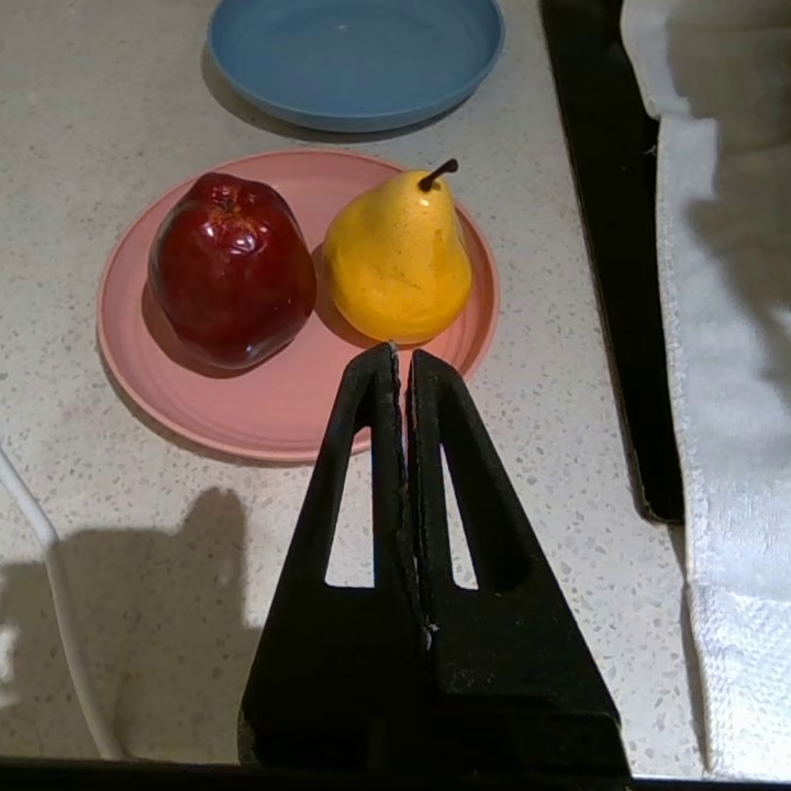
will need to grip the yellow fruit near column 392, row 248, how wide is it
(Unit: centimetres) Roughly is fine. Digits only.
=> 6
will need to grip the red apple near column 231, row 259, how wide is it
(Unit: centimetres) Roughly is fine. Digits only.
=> 7
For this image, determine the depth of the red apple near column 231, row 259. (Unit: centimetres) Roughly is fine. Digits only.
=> 29
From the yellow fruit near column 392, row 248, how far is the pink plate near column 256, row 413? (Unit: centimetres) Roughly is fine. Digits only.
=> 10
